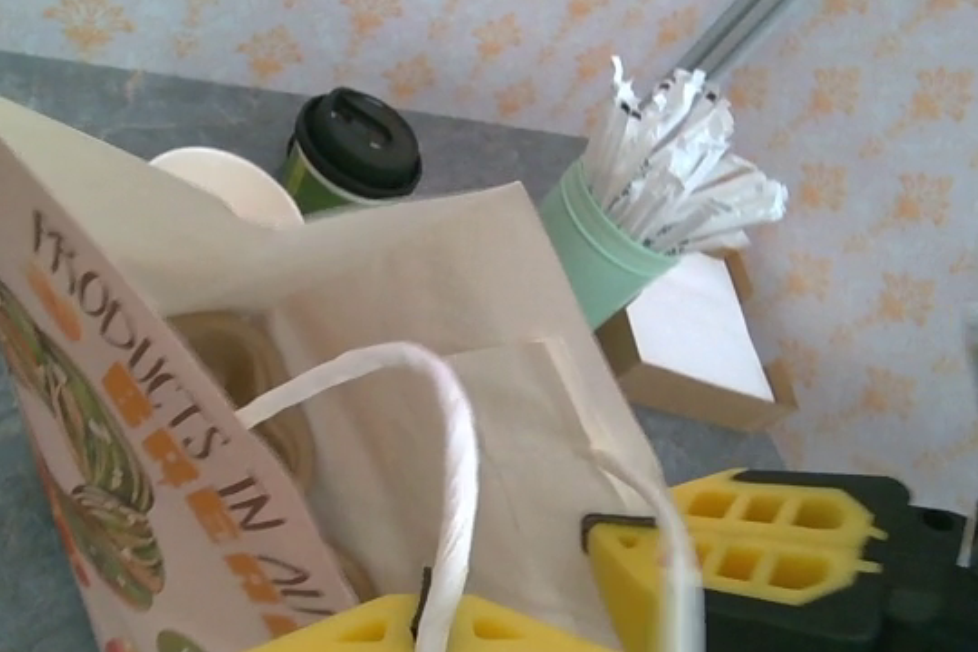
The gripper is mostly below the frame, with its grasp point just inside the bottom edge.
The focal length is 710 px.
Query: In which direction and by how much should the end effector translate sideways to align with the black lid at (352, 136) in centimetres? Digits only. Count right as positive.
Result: -5.0
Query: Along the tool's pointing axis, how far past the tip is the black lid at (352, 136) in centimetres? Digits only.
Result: 40.0
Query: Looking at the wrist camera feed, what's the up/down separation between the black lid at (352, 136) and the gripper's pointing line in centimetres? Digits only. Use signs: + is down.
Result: -0.5
